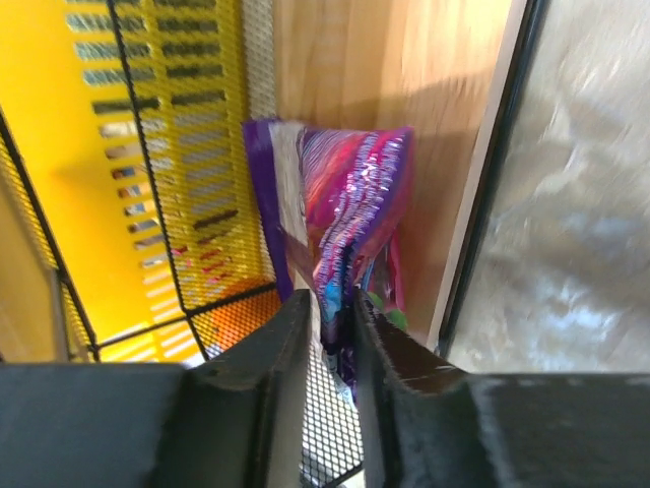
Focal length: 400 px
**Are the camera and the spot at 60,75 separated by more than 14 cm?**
Yes

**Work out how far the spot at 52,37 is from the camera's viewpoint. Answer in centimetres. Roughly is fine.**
22 cm

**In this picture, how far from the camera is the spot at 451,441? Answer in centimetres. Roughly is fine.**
3 cm

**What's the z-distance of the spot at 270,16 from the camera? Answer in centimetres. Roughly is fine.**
25 cm

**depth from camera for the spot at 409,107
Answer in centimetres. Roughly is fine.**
16 cm

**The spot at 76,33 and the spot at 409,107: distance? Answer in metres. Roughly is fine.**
0.20 m

